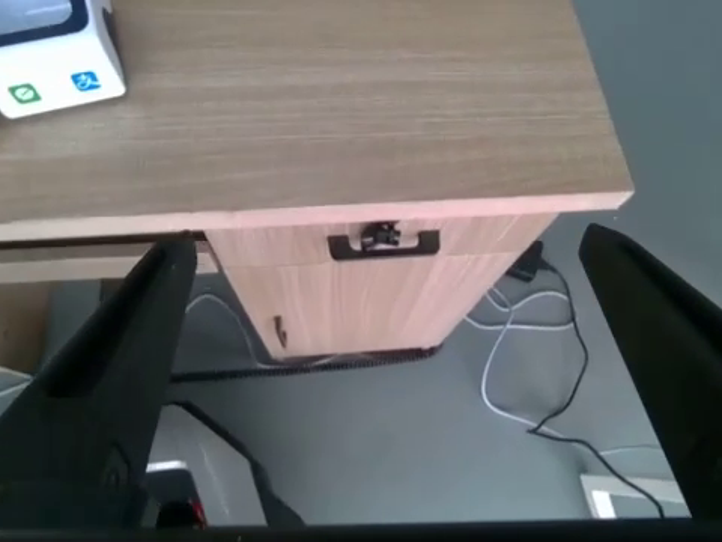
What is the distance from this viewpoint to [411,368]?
101.2cm

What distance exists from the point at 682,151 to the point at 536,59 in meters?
1.11

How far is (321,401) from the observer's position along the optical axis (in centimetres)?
96.7

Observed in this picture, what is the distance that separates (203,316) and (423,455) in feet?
1.70

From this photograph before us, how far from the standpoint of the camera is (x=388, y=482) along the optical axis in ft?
3.04

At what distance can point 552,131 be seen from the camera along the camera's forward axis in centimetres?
40.2

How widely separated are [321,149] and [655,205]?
44.73 inches

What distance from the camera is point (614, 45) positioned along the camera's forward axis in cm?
139.9

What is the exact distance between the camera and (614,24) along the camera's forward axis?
1434 millimetres

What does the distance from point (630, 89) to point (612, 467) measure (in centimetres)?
98.5

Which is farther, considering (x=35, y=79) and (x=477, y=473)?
(x=477, y=473)

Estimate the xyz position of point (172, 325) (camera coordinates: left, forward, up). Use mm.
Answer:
(40, 102, -11)

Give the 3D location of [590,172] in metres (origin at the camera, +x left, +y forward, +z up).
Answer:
(-0.181, 0.391, 0.078)

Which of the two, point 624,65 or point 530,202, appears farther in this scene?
point 624,65

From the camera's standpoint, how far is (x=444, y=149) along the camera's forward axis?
0.39 metres

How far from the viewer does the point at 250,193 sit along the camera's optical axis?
36.2 cm

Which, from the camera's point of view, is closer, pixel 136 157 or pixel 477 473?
pixel 136 157
